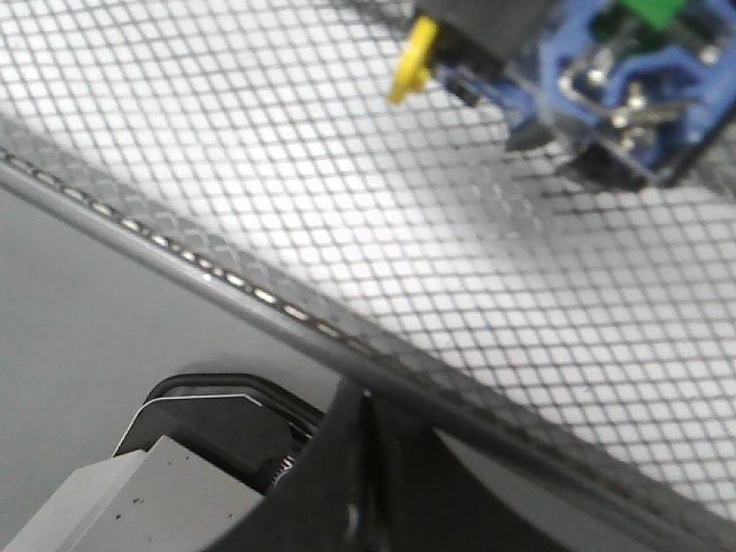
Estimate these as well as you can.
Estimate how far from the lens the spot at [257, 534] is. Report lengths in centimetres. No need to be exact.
6
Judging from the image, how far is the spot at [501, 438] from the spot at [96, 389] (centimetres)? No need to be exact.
102
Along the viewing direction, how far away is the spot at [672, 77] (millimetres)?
84
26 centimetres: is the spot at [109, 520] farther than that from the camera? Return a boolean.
True
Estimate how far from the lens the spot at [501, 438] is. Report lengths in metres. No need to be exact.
0.14
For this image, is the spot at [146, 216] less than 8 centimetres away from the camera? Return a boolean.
False
